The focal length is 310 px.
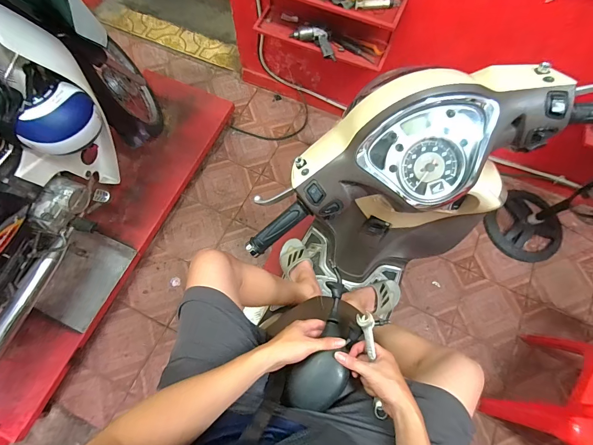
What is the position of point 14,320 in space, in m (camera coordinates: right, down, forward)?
(-1.061, 0.368, 1.172)

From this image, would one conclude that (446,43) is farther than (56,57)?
Yes

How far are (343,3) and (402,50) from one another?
0.328m

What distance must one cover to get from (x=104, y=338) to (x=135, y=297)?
0.236m

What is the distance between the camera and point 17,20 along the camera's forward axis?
837 mm

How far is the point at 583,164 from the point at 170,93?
7.063ft

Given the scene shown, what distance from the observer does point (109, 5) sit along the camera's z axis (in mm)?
2097

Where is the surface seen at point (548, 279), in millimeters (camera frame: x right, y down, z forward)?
(1252, 283, 1547)

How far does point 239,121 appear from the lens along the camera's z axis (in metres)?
1.836

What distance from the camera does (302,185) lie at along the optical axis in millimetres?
499

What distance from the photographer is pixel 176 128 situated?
68.47 inches

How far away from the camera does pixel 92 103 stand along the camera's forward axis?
1.042m

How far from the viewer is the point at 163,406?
379 millimetres

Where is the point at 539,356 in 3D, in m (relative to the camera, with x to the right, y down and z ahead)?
(1.178, 0.648, 1.505)

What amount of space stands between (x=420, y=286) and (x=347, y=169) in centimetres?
126.2

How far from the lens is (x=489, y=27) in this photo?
118.1 cm

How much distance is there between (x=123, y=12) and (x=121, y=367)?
7.252 ft

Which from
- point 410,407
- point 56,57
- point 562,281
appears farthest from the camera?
point 562,281

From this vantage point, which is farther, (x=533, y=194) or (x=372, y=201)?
(x=533, y=194)

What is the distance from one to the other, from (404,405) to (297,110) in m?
1.717

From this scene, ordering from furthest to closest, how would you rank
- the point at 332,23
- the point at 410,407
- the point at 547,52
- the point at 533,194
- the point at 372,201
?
1. the point at 533,194
2. the point at 332,23
3. the point at 547,52
4. the point at 372,201
5. the point at 410,407

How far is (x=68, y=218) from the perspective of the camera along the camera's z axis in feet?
3.988

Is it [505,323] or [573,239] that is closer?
[505,323]
